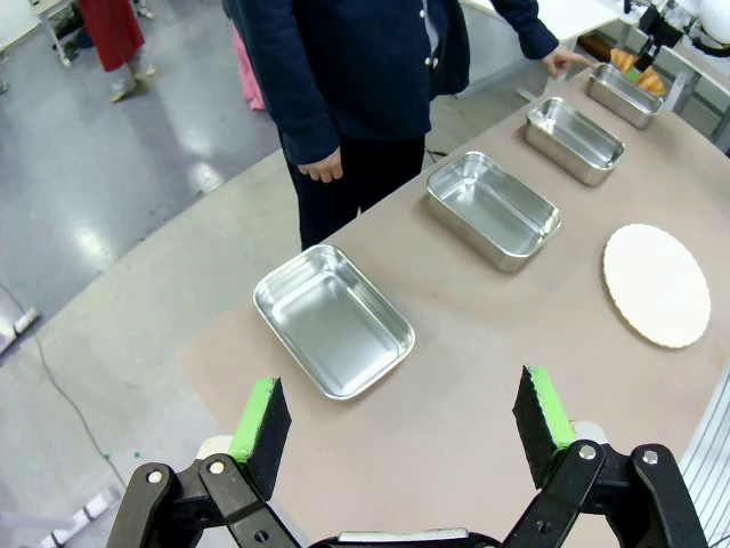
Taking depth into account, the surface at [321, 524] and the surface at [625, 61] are 1003 millimeters apart.
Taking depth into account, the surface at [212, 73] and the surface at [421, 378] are 2651 millimeters apart.
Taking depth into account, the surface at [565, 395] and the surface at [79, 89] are 3647 millimeters apart.
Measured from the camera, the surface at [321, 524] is 405 millimeters away.
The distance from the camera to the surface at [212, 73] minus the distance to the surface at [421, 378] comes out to 1903 millimeters.
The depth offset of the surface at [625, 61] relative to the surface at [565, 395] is 204 millimeters.
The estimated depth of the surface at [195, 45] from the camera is 2649 millimeters.
